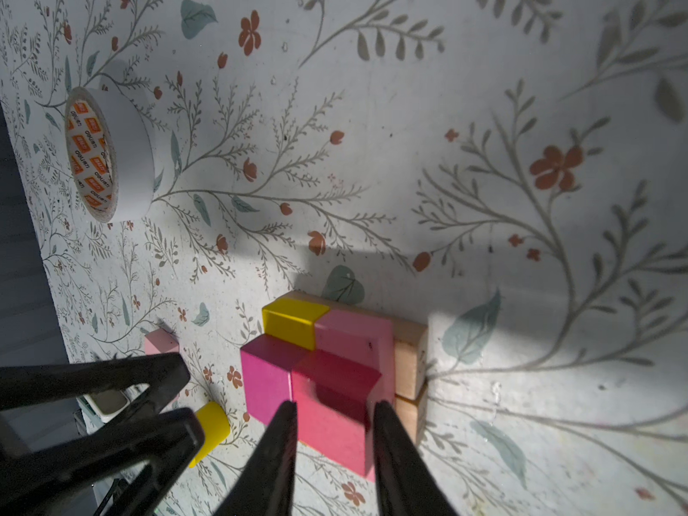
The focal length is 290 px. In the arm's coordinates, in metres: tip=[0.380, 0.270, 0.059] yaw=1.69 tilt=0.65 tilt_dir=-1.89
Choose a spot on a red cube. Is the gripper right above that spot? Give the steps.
Red cube: pixel (330, 440)
Going straight down, the gripper lands at: (337, 411)
Gap right in the picture ≈ -0.004 m
Gap up in the picture ≈ -0.013 m
Picture right, in the arm's axes = (cos(yaw), sin(yaw)) = (cos(1.69), sin(1.69)) = (-0.119, 0.993)
Picture up, in the arm's axes = (-sin(yaw), cos(yaw)) = (-0.993, -0.119)
Move = gap right × picture right + gap up × picture up = -0.004 × (-0.119, 0.993) + (-0.013) × (-0.993, -0.119) = (0.013, -0.002) m
New position = tip + move = (0.380, 0.270) + (0.013, -0.002) = (0.393, 0.268) m
Length of the move = √(0.013² + (-0.002)²) = 0.013 m
Lined up (within 0.02 m)? 0.013 < 0.02, so yes
